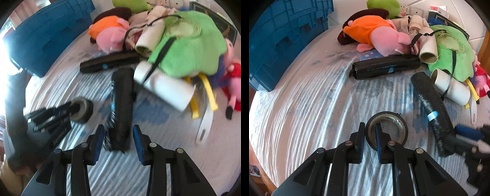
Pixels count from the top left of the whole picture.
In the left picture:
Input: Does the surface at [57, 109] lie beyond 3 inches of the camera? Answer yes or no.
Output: Yes
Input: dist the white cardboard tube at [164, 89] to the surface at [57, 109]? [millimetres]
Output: Approximately 171 millimetres
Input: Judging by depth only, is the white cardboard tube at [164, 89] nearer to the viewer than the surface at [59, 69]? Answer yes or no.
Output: Yes
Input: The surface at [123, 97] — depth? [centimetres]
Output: Approximately 11.3 centimetres
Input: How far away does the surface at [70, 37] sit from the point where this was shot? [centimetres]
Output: Approximately 35.5 centimetres
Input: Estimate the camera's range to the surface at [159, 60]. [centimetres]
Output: Approximately 11.0 centimetres
